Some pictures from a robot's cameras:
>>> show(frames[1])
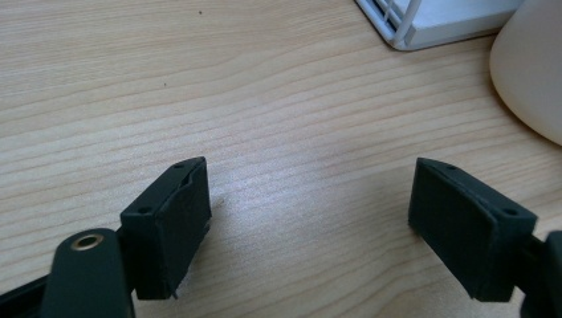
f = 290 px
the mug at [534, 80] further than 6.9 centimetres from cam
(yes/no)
yes
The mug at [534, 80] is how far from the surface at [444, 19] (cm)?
Around 5 centimetres, point to point.
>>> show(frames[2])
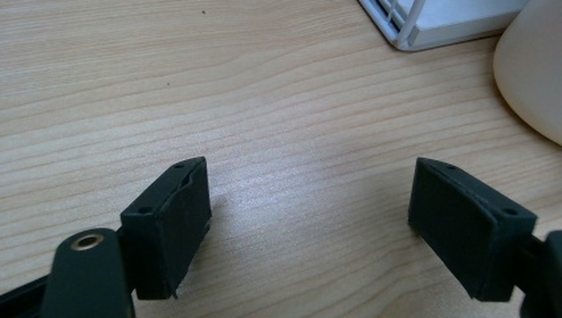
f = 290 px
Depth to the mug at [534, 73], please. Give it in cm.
It's about 11 centimetres away.
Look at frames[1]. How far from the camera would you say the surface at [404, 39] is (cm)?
Maybe 14 centimetres.
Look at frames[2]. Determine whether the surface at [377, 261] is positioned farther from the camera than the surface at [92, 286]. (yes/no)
yes
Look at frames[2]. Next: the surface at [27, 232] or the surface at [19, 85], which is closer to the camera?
The surface at [27, 232] is closer to the camera.
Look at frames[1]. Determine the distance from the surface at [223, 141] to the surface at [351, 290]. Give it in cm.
Straight line: 7 centimetres.
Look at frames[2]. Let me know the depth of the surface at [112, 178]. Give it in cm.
Roughly 11 centimetres from the viewpoint.
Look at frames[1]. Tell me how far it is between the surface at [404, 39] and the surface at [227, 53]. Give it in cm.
Roughly 9 centimetres.
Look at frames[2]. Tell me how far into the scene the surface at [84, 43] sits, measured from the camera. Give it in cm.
About 15 centimetres.
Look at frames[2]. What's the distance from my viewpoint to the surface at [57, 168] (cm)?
About 11 centimetres.
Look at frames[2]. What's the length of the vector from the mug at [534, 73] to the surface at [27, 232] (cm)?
Just about 20 centimetres.
